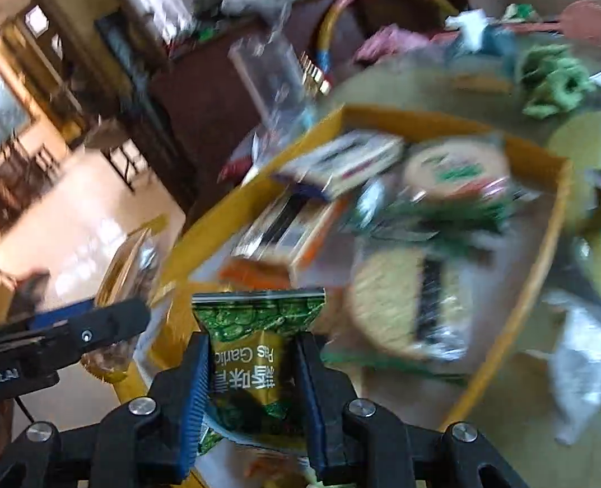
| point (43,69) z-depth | 320.4 cm |
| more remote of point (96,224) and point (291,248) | Point (96,224) |
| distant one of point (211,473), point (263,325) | Point (211,473) |
